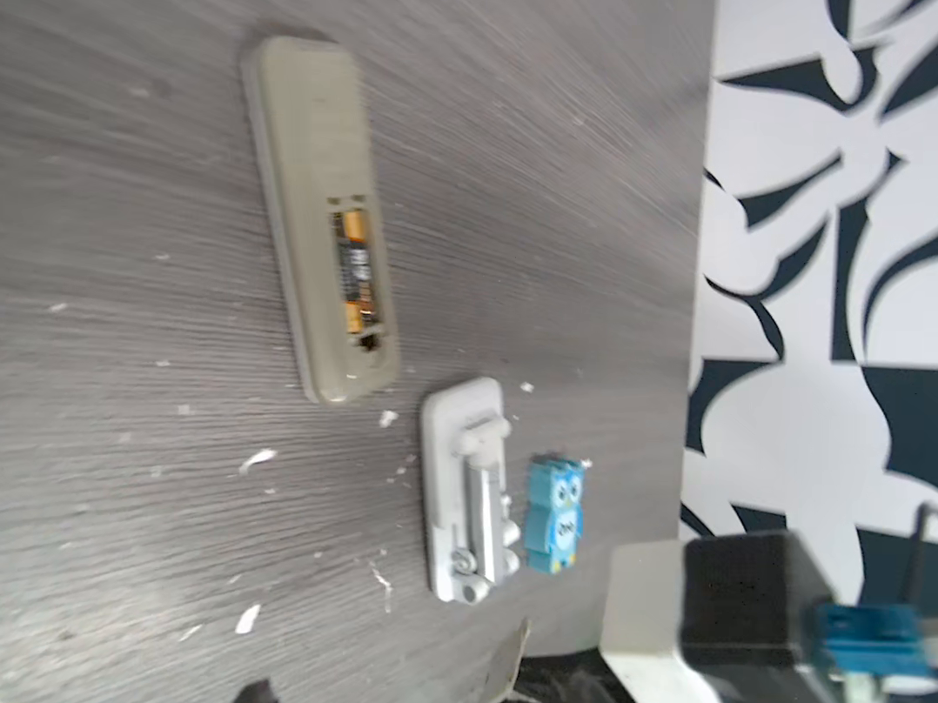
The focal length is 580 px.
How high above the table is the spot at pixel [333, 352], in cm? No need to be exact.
2 centimetres.
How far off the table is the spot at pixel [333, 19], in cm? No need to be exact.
0 centimetres.
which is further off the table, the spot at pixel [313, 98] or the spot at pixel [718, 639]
The spot at pixel [718, 639].
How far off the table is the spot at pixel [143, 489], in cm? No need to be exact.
0 centimetres.
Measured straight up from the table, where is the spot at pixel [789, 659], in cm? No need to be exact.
18 centimetres.
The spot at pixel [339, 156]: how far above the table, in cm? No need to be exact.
2 centimetres.
